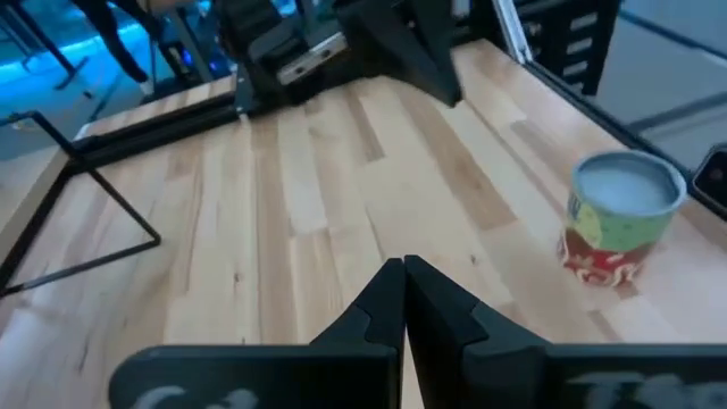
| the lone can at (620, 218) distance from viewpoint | 23.2 cm |
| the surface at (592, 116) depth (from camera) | 42.4 cm |
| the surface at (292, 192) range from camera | 44.9 cm |
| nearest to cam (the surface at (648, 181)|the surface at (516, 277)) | the surface at (648, 181) |
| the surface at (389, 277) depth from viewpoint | 8.9 cm |
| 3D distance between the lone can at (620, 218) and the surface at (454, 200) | 16.6 cm |
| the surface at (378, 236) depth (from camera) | 37.1 cm |
